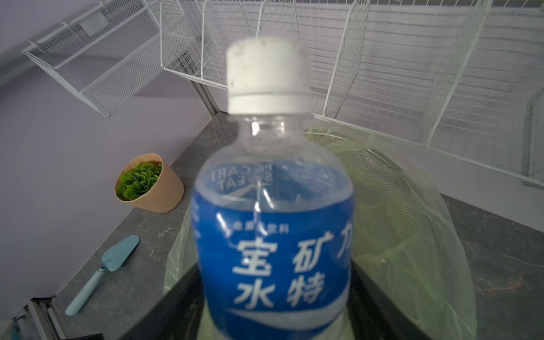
Tell me how far into the scene point (200, 120) sits, measured from the camera. Report lengths in millimeters. -> The camera is separated from point (200, 120) by 756 mm.
the depth at point (48, 254) (millimeters)? -> Seen from the camera, point (48, 254) lies at a depth of 491 mm.
Who is nearer to the camera, point (86, 146) or point (491, 202)? -> Depth-wise, of point (86, 146) and point (491, 202), the nearer is point (491, 202).
Find the distance between point (469, 279) and the camera. Report lengths in millimeters. -> In camera coordinates, point (469, 279) has a depth of 153 mm.
Distance of point (66, 201) from the lens (millimeters)? -> The camera depth at point (66, 201) is 485 mm.
Estimate the camera's range to point (123, 140). Report lengths in millimeters. -> From where the picture was taken, point (123, 140) is about 554 mm away.
